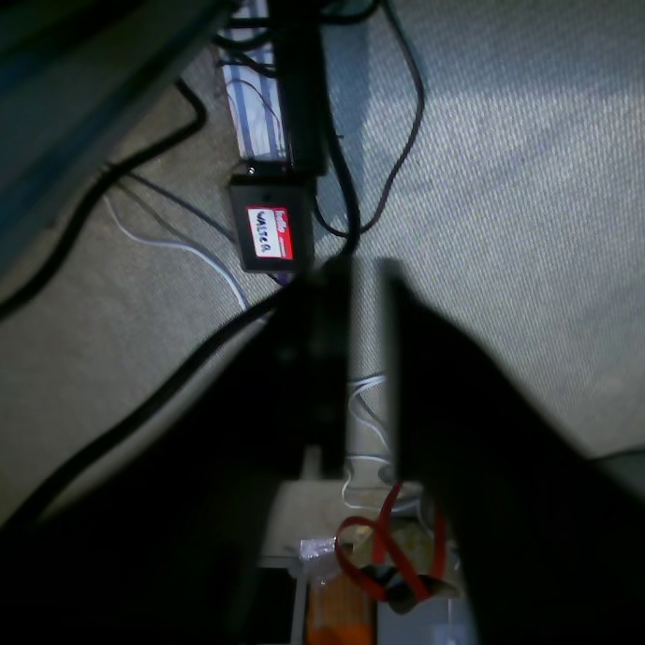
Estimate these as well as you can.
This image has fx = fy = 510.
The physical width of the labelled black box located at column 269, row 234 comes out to 10.3 cm.
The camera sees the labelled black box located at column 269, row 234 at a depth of 68.3 cm.
